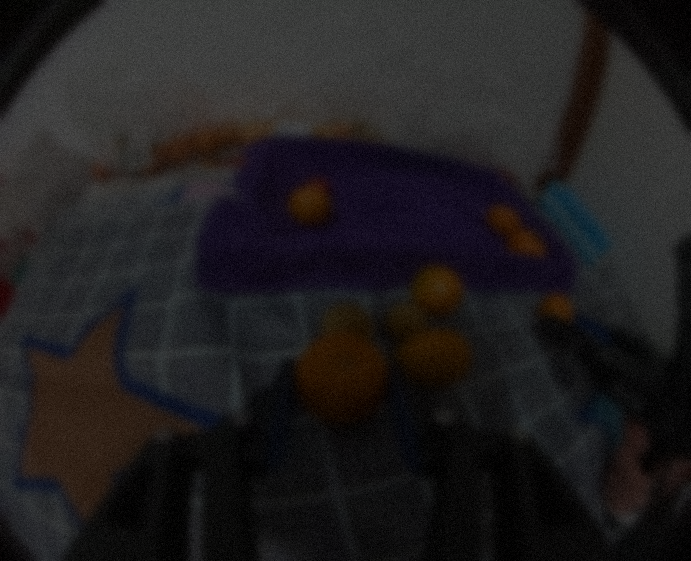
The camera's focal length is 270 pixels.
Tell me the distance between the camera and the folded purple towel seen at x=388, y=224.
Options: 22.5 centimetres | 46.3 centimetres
22.5 centimetres
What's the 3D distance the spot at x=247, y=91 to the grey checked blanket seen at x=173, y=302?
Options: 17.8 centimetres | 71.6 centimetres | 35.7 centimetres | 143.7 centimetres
35.7 centimetres
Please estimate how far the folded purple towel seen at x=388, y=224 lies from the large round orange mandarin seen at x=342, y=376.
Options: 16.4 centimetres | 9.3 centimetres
16.4 centimetres
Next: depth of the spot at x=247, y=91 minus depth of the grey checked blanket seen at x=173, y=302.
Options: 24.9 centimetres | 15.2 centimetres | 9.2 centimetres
15.2 centimetres
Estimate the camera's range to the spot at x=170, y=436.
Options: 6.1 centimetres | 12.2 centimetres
6.1 centimetres
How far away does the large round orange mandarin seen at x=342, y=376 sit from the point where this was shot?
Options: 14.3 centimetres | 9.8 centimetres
9.8 centimetres
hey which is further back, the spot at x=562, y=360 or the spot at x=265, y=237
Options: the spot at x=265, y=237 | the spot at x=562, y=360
the spot at x=562, y=360
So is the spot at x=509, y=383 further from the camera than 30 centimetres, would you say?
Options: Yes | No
No
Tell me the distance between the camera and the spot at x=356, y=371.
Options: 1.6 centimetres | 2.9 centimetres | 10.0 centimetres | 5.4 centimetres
10.0 centimetres
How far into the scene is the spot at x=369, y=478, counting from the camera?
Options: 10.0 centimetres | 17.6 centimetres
10.0 centimetres
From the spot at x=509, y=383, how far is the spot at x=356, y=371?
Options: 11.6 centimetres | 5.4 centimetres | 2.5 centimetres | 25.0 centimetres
11.6 centimetres
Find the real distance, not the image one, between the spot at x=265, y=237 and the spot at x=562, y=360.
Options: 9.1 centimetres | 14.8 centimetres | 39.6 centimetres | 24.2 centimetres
24.2 centimetres
